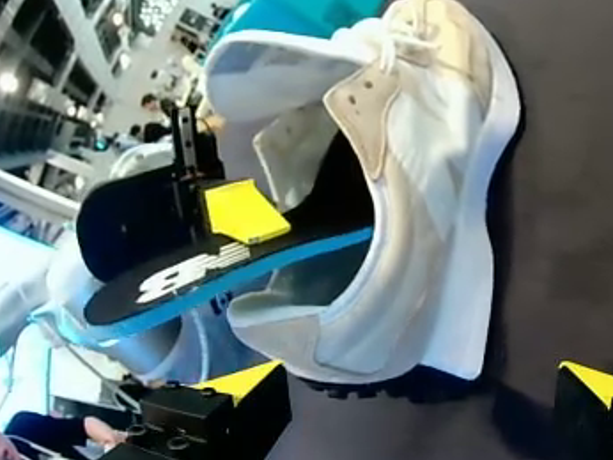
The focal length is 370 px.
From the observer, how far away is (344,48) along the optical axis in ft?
0.532

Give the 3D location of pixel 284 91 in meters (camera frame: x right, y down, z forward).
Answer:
(-0.015, -0.074, 0.194)

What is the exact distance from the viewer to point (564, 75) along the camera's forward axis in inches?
6.88

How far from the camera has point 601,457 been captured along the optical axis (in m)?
0.055

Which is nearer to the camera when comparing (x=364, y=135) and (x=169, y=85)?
(x=364, y=135)

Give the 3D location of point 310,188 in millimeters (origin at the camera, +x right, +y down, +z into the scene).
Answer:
(2, -23, 211)

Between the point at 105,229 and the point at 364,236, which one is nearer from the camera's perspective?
the point at 364,236

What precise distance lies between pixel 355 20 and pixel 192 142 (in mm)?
299

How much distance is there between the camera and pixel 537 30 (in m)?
0.200

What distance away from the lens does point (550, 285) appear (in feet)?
0.504

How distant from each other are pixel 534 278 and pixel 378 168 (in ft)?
0.329

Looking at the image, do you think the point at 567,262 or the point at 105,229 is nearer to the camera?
the point at 567,262

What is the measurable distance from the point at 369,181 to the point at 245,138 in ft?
1.895

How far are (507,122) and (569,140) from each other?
0.125ft

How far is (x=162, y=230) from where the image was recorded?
23.0 cm

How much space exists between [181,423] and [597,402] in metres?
0.101

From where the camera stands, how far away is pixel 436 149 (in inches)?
6.50

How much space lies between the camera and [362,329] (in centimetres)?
14.7

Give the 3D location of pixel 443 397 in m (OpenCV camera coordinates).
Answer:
(0.074, 0.098, 0.189)

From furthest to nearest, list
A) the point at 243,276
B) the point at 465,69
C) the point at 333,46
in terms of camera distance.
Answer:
the point at 465,69 → the point at 333,46 → the point at 243,276

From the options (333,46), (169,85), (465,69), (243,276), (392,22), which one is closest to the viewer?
(243,276)

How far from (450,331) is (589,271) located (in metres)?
0.075

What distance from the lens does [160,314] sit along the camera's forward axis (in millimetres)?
118
